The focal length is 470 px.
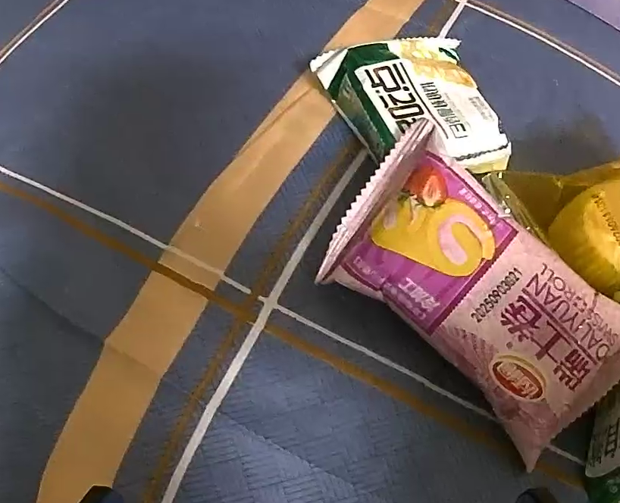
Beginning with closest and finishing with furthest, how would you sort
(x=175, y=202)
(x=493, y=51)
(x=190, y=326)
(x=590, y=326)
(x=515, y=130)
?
(x=590, y=326)
(x=190, y=326)
(x=175, y=202)
(x=515, y=130)
(x=493, y=51)

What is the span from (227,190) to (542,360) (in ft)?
0.408

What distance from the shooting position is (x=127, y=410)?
0.139m

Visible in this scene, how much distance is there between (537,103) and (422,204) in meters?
0.123

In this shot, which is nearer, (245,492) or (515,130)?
(245,492)

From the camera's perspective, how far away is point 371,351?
149mm

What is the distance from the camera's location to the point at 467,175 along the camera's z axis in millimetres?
137

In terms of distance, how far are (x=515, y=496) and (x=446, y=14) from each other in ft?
0.789

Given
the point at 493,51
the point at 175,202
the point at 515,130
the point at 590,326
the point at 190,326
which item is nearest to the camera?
the point at 590,326

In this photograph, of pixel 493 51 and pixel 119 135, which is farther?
pixel 493 51

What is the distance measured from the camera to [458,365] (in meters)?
0.129

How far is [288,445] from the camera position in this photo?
135 mm

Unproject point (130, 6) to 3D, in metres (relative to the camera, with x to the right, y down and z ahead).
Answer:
(-0.103, -0.152, 0.236)

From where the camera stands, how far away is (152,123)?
0.192 meters

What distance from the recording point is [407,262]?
0.428 feet

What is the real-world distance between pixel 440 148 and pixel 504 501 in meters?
0.116

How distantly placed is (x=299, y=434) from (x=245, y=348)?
0.109ft

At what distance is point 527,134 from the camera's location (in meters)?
0.194

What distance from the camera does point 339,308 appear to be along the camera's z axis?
0.510 ft

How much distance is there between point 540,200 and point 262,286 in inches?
4.00

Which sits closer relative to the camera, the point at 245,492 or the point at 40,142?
the point at 245,492

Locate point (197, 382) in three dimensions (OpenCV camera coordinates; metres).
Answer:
(-0.037, 0.041, 0.144)

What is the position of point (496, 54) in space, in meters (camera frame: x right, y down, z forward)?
(0.095, -0.109, 0.219)
